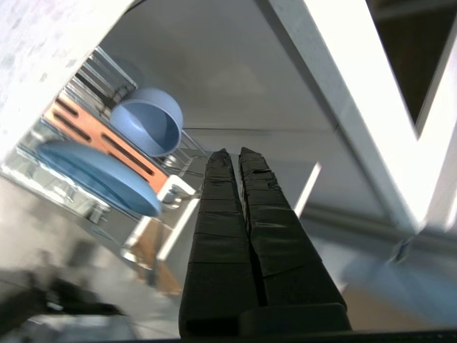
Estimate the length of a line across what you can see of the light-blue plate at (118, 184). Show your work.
Physical size: about 16.4 cm
Opposite edges: (46, 142), (161, 209)
Size in pixels = sqrt((161 - 46)^2 + (209 - 142)^2) = 133 px
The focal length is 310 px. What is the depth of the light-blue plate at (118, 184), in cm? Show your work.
Distance from the camera = focal length * physical size / size in pixels = 310 * 16.4 / 133 = 38.2 cm
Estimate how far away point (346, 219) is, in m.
0.76
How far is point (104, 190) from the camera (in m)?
0.47
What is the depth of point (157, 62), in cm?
56.2
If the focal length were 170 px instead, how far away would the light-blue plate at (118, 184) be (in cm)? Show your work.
Distance from the camera = focal length * physical size / size in pixels = 170 * 16.4 / 133 = 21.0 cm
